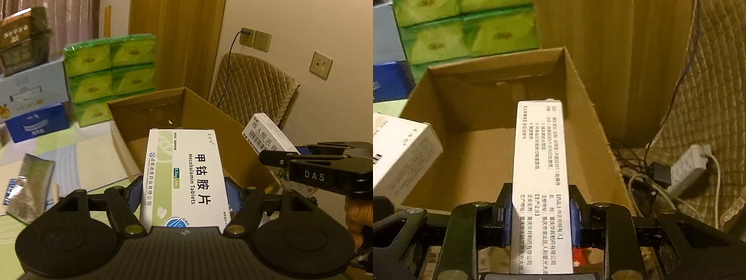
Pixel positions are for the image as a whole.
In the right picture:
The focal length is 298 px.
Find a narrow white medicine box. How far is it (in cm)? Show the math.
Position in the image: (541, 175)
Edge pixels: (512, 186), (568, 186)
Span in the image = 568 - 512 = 56 px
Real span ~ 2.3 cm
Distance = focal length * real span / span in the image = 298 * 2.3 / 56 = 12.2 cm
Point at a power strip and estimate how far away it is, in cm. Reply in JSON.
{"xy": [687, 167], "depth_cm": 64.3}
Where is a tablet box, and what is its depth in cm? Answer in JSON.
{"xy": [381, 159], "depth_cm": 17.0}
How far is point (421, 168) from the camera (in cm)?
18.2
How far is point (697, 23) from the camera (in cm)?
64.9
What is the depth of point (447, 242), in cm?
7.0
